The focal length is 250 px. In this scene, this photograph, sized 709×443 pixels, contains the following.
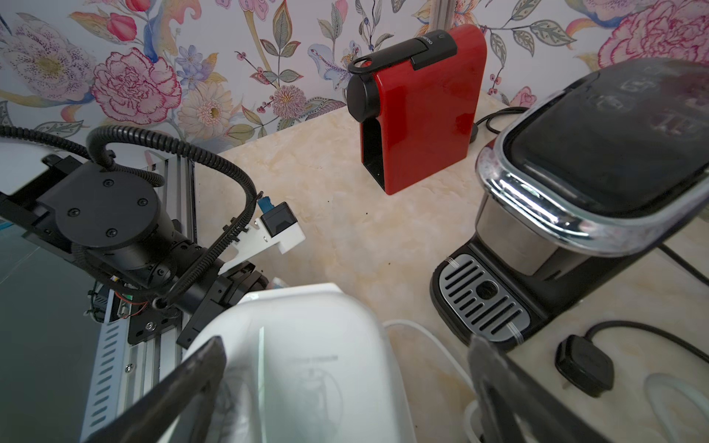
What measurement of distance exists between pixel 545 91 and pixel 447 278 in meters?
0.453

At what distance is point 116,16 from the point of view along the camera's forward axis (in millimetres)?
436

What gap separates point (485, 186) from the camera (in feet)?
0.512

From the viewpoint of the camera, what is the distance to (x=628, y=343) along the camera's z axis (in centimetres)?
27.6

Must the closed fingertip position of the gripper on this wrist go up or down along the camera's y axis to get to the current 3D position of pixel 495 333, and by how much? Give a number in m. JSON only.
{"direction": "down", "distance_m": 0.077}

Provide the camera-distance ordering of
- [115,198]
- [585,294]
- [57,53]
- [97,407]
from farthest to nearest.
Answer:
1. [57,53]
2. [97,407]
3. [585,294]
4. [115,198]

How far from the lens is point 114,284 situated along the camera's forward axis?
0.201m

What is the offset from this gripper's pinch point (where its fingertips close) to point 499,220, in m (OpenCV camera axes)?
(0.107, -0.046, 0.078)

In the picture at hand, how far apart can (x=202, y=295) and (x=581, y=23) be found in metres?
0.669

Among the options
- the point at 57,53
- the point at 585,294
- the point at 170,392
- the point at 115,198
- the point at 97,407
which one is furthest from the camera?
the point at 57,53

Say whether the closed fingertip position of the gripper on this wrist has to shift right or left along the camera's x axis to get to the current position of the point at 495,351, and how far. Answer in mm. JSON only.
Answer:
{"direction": "right", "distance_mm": 49}

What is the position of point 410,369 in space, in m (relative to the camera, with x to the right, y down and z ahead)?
(0.075, 0.171, 0.289)

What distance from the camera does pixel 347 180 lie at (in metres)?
0.477

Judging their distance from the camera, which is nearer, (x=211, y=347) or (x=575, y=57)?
(x=211, y=347)

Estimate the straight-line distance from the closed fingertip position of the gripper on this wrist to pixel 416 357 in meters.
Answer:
0.243

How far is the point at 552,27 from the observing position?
0.453m

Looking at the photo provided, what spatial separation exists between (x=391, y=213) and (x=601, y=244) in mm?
305

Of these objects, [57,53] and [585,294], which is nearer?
[585,294]

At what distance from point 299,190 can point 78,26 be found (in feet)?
1.497

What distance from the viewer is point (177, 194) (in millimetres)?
505

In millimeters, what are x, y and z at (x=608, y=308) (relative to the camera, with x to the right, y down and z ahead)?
(316, 108, 299)

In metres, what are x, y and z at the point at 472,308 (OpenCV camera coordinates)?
(0.151, 0.107, 0.297)

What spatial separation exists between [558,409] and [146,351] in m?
0.446

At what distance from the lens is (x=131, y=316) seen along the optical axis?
35.9 centimetres

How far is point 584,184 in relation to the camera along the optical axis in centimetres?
12.8

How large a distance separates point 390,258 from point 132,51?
23.69 inches

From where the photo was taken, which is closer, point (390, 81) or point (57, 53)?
point (390, 81)
